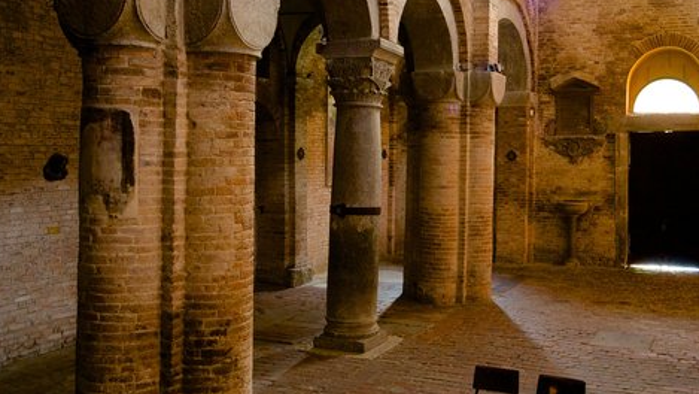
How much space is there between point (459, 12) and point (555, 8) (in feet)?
17.3

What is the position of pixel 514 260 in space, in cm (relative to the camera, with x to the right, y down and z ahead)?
(349, 132, 1621)

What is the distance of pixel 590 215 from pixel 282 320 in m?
7.59

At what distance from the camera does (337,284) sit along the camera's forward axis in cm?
951

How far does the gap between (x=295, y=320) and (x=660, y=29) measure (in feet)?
30.6

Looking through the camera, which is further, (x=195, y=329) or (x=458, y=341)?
(x=458, y=341)

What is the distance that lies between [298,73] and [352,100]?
4.82 meters

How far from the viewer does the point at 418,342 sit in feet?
32.0

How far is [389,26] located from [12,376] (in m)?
5.52

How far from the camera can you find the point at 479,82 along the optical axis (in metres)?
11.6

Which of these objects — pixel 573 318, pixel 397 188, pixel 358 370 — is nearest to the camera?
pixel 358 370

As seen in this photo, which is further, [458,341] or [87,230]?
[458,341]

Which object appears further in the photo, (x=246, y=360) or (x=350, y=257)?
(x=350, y=257)

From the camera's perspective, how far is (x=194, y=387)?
6.12m

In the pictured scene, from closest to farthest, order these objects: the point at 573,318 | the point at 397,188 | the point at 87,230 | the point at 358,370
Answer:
the point at 87,230
the point at 358,370
the point at 573,318
the point at 397,188

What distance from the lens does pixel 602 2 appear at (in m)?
15.3

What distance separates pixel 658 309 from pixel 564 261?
14.4 feet

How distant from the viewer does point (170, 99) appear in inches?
230

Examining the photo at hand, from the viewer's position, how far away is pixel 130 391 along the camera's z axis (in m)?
5.81

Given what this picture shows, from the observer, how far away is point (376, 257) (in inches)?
375

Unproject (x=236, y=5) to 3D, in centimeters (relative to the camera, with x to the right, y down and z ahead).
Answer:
(-82, -142, 582)

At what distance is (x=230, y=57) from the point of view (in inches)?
237

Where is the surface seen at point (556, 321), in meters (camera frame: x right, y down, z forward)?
(2.94, 1.75, 10.93)
